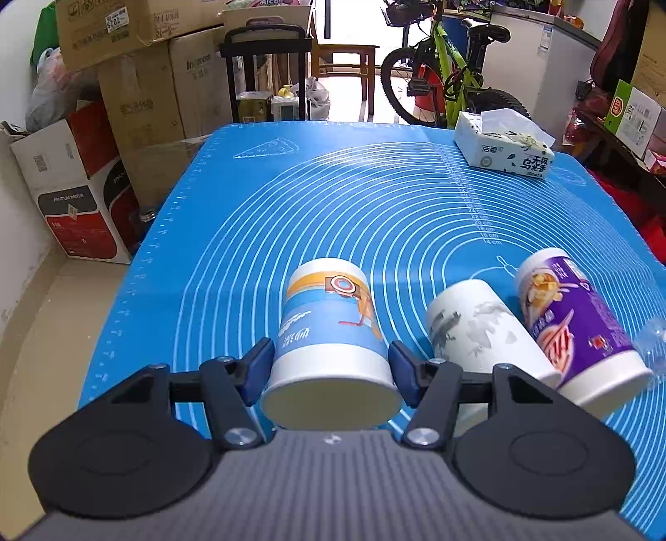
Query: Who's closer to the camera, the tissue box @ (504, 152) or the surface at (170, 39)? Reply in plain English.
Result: The tissue box @ (504, 152) is closest.
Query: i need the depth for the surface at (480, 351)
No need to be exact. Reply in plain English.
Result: 139 mm.
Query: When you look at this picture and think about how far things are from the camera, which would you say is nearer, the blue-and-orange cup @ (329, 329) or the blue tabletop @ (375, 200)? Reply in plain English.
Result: Closer: the blue-and-orange cup
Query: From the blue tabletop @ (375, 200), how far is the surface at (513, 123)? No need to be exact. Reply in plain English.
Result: Approximately 228 mm.
